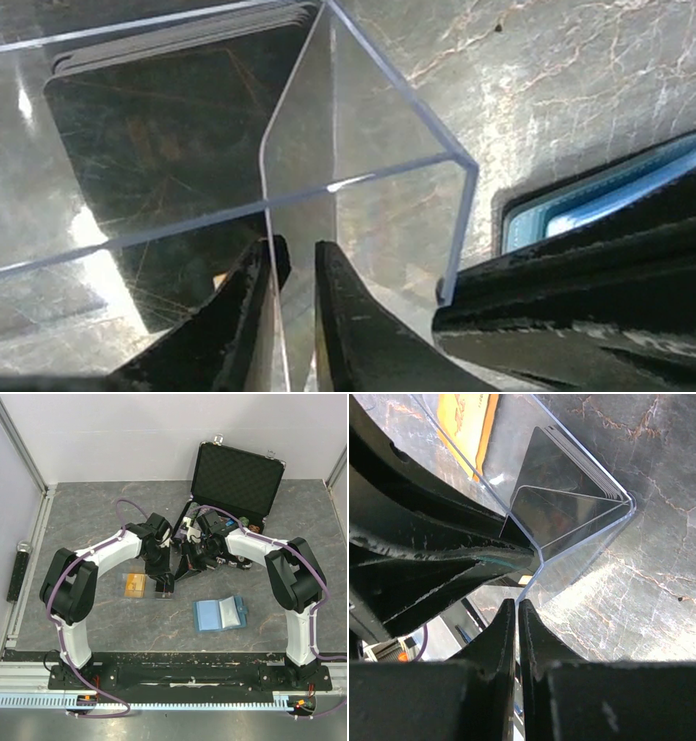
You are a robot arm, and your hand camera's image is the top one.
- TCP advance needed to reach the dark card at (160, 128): 1 inch
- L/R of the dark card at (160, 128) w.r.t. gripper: left
